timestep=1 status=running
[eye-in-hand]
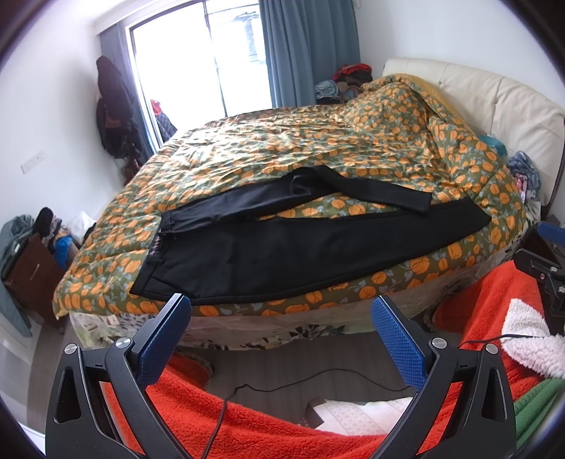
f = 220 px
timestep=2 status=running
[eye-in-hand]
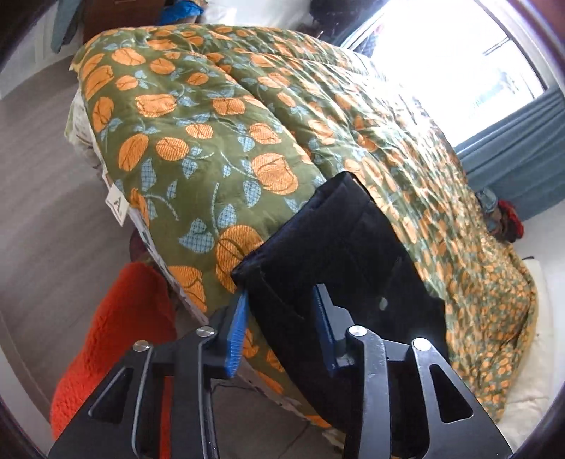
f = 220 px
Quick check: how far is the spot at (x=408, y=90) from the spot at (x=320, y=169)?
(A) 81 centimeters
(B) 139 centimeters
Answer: B
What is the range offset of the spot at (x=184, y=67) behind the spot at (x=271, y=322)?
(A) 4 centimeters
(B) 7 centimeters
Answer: B
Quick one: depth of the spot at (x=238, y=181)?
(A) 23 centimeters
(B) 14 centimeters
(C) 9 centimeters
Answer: B
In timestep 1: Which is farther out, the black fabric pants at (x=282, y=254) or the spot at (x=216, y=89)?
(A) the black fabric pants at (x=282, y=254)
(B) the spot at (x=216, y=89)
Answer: B
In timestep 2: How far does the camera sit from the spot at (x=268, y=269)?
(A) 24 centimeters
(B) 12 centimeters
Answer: B
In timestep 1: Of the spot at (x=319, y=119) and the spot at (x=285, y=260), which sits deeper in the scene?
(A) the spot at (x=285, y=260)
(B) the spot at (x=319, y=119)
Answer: B
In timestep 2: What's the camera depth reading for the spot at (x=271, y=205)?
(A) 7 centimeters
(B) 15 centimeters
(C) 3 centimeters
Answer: B
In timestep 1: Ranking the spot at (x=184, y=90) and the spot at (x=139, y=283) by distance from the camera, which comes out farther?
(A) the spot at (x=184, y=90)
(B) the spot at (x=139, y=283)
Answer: A
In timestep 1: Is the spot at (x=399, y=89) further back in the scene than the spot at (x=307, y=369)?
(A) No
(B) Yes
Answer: B
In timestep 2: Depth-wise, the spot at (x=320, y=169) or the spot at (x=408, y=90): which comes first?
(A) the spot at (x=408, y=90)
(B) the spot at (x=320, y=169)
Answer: B
